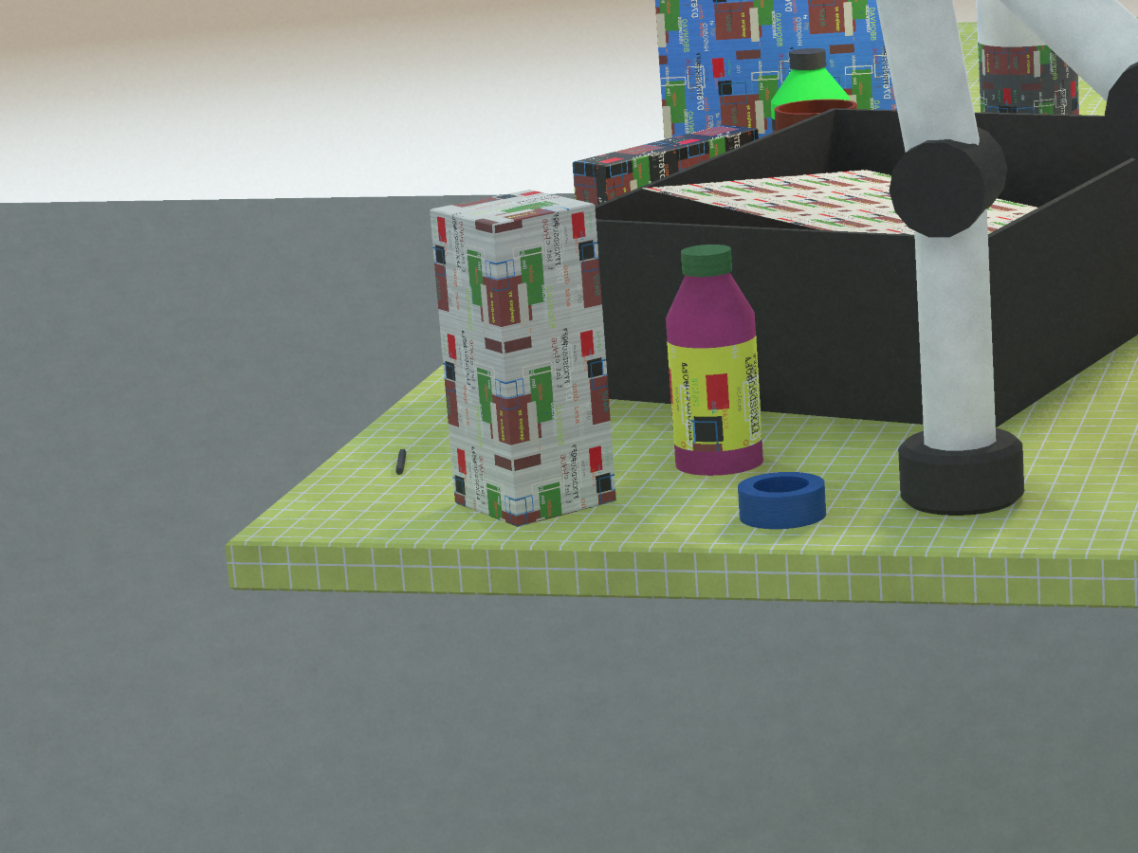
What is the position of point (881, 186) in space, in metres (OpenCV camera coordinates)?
(0.224, -0.172, 2.280)

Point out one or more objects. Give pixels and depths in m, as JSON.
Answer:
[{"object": "bottle", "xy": [713, 368], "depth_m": 1.894}, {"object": "box", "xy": [523, 355], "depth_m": 1.820}]

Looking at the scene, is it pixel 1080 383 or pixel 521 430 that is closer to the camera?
pixel 521 430

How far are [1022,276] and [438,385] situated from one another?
16.55 inches

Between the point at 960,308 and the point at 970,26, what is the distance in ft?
5.971

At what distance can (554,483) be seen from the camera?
184.8cm

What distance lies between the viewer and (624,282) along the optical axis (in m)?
2.073

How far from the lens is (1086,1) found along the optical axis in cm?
164.3

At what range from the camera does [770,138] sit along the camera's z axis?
231.9cm

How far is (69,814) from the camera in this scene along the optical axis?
12.051 feet

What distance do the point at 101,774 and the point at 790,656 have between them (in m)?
0.872

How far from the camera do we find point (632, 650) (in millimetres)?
4077

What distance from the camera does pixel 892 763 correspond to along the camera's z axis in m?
3.639

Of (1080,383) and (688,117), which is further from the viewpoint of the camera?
(688,117)

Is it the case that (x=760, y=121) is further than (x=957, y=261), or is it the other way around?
(x=760, y=121)

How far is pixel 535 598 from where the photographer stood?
14.138 ft

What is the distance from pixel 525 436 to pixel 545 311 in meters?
0.073

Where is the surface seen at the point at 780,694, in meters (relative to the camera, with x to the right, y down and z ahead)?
(0.257, 0.326, 3.884)
